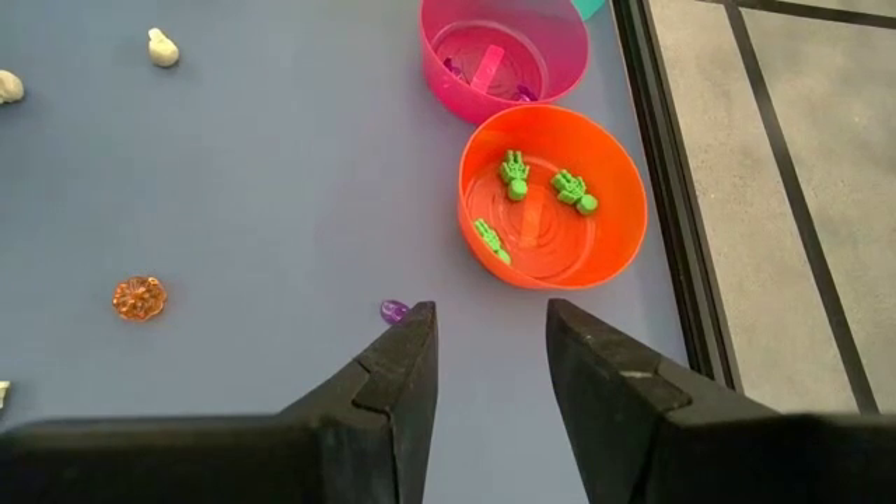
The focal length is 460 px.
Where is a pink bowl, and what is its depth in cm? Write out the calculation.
Location: (506, 46)
Edge pixels: (423, 62), (585, 62)
Apparent size = 585 − 423 = 162 px
Actual size ≈ 11.1 cm
Distance = focal length × actual size / apparent size = 460 × 11.1 / 162 = 31.5 cm
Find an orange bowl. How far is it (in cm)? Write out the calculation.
Location: (570, 249)
Edge pixels: (458, 197), (644, 197)
Apparent size = 644 − 458 = 186 px
Actual size ≈ 11.5 cm
Distance = focal length × actual size / apparent size = 460 × 11.5 / 186 = 28.4 cm
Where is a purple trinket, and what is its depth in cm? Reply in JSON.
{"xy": [394, 305], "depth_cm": 26.8}
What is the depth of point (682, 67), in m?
1.547
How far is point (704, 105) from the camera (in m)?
1.510
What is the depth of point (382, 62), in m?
0.323
